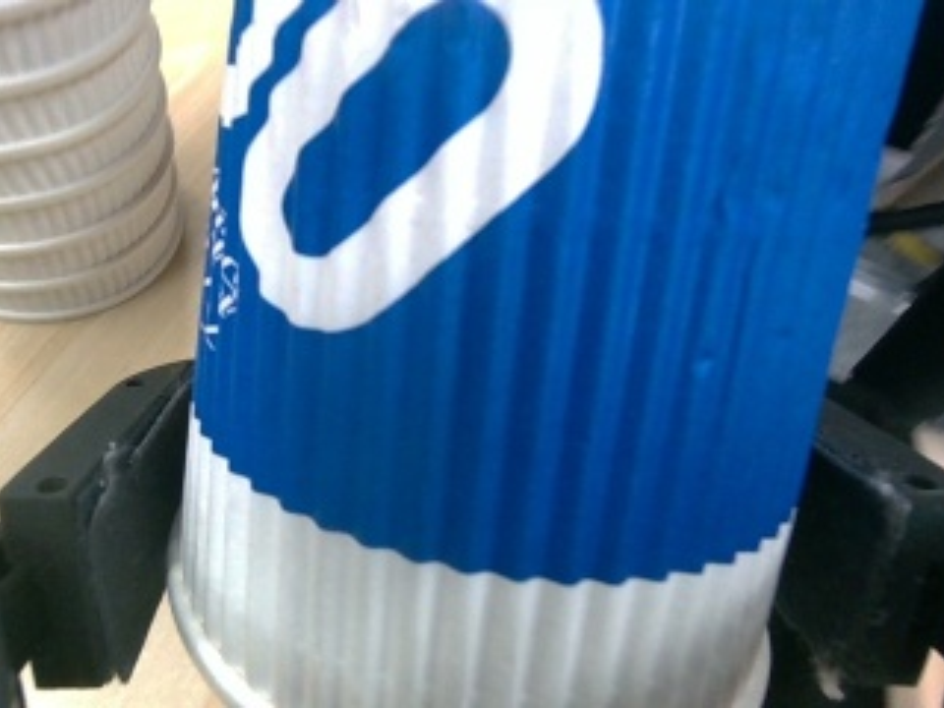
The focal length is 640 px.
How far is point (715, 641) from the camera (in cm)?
5.8
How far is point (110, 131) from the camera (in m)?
0.15
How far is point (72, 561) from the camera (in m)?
0.06
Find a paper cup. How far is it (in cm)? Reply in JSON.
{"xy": [535, 231], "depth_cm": 4.5}
